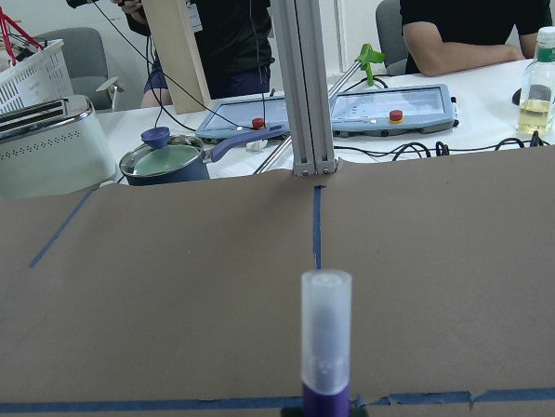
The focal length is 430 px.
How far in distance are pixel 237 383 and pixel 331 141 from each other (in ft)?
1.211

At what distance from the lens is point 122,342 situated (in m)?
0.462

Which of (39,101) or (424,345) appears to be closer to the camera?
(424,345)

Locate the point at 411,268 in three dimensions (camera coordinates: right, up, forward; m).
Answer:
(0.150, -0.067, 0.481)

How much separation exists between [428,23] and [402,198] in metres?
0.842

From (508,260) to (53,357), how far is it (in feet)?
1.640

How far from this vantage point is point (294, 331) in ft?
1.428

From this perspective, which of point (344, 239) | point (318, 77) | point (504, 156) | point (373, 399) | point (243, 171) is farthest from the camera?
point (243, 171)

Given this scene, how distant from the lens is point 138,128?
1220 millimetres

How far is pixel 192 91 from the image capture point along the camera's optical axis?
4.089 feet

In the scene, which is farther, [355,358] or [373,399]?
[355,358]

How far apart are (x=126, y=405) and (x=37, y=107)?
77.5cm

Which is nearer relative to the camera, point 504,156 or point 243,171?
point 504,156

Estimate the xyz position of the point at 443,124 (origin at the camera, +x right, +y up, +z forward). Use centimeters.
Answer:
(36.2, 18.3, 92.6)

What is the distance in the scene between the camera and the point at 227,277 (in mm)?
517

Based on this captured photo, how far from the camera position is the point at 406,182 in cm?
62.1

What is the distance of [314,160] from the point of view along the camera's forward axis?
2.134 ft

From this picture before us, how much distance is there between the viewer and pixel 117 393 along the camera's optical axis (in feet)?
1.347

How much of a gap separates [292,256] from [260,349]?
0.136 metres

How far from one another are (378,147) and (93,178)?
61.6 centimetres

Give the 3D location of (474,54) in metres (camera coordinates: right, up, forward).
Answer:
(0.556, 0.434, 1.195)

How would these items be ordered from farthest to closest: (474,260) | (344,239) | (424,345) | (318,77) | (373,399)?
(318,77) > (344,239) > (474,260) > (424,345) > (373,399)

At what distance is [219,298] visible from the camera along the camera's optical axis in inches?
19.34
